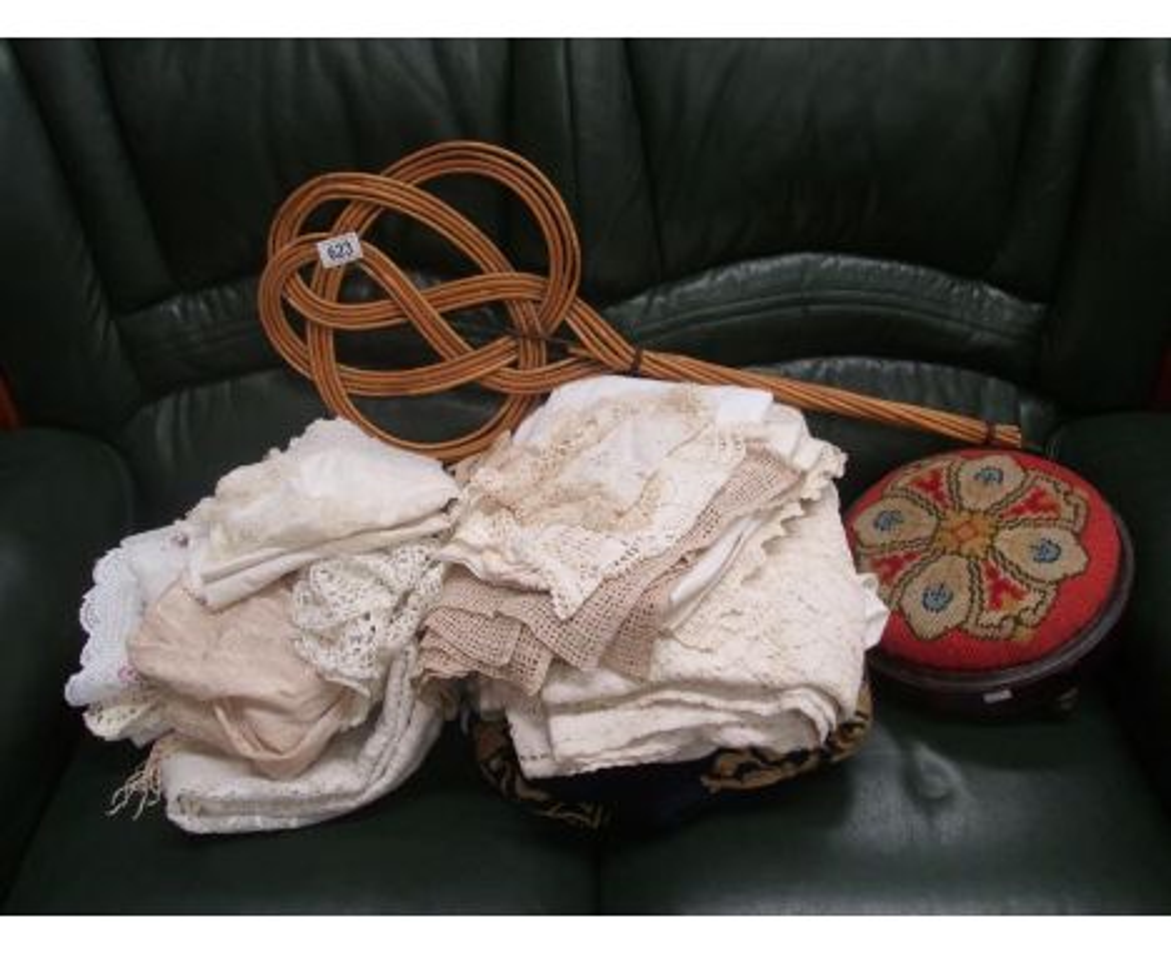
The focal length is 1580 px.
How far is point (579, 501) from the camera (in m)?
1.385
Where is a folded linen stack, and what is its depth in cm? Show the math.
Position in the image: (654, 579)
Endpoints: (439, 599), (869, 579)
Size in pixels = sqrt((869 - 439)^2 + (599 - 579)^2) = 430 px
Physical size: about 36.5 cm
Depth = focal length * physical size / size in pixels = 1580 * 36.5 / 430 = 134.1 cm
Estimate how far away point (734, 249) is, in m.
1.568
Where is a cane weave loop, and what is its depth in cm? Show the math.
Position in the image: (509, 291)
Endpoints: (268, 254), (1019, 441)
Size in pixels = sqrt((1019 - 268)^2 + (441 - 254)^2) = 774 px
Physical size: about 76.5 cm
Depth = focal length * physical size / size in pixels = 1580 * 76.5 / 774 = 156.2 cm
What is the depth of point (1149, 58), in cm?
144.1
